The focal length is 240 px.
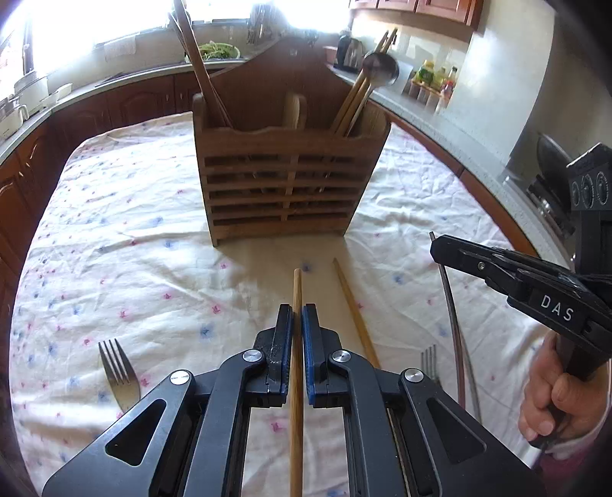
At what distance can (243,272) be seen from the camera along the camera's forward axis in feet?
0.67

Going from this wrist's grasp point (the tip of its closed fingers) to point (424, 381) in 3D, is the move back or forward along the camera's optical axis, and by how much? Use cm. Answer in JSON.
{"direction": "back", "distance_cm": 7.1}

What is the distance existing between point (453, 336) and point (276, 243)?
207 millimetres

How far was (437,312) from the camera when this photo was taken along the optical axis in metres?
0.21

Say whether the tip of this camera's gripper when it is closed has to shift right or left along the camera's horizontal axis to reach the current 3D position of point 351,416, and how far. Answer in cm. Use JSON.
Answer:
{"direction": "right", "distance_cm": 1.7}

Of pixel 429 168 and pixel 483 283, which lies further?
pixel 429 168

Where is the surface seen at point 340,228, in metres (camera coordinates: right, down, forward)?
(0.048, -0.024, 0.245)

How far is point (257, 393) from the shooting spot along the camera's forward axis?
66mm

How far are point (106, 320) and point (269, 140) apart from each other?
198 millimetres

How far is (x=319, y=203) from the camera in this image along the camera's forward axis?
0.21 metres

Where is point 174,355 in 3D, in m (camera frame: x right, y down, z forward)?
(-0.090, 0.078, 0.148)

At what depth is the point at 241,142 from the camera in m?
0.14

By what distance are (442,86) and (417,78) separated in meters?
0.15

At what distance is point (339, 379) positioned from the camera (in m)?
0.07

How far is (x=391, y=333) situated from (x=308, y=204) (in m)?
0.14

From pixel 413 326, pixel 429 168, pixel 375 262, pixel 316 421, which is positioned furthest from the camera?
pixel 429 168

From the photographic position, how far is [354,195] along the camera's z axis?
0.691 feet

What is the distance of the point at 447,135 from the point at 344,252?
572 millimetres

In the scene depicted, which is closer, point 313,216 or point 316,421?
point 316,421

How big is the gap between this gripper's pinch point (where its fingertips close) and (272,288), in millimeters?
72

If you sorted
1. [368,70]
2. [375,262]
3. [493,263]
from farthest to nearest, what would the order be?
[375,262]
[368,70]
[493,263]

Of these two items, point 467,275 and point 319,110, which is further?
point 467,275

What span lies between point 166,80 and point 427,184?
1110mm

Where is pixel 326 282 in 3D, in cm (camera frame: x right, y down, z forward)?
(2.9, 2.9, 21.2)

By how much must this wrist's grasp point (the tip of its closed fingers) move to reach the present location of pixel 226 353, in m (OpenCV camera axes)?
(-0.050, 0.041, 0.027)

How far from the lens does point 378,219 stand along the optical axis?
281 millimetres

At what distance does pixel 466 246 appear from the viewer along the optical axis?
0.396ft
